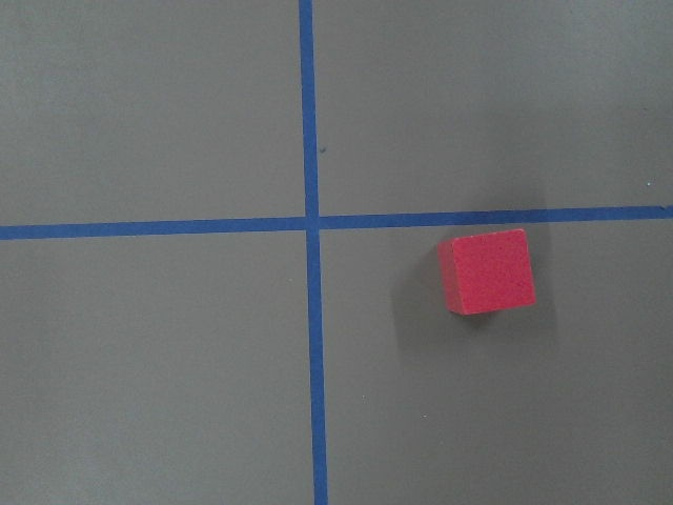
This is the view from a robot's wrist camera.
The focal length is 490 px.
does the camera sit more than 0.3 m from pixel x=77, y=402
Yep
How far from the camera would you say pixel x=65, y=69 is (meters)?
0.372 m
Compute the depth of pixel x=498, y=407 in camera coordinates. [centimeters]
36.7 cm
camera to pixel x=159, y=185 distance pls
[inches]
14.5 in
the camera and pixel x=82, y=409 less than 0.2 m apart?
Nope
